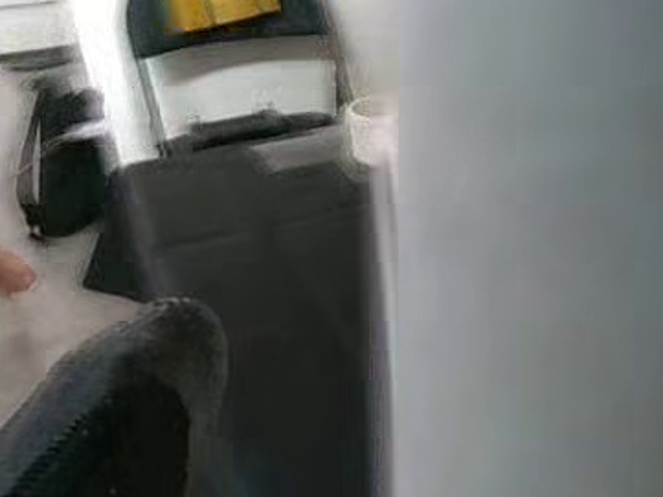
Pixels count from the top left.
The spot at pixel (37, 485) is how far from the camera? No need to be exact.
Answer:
6 centimeters
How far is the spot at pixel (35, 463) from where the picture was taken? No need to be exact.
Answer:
6 centimeters
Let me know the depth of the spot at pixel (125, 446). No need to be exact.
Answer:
7 centimeters
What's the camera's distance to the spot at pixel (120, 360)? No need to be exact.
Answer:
8 centimeters
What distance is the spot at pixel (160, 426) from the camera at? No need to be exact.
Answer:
8 centimeters
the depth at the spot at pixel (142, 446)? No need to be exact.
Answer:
7 centimeters
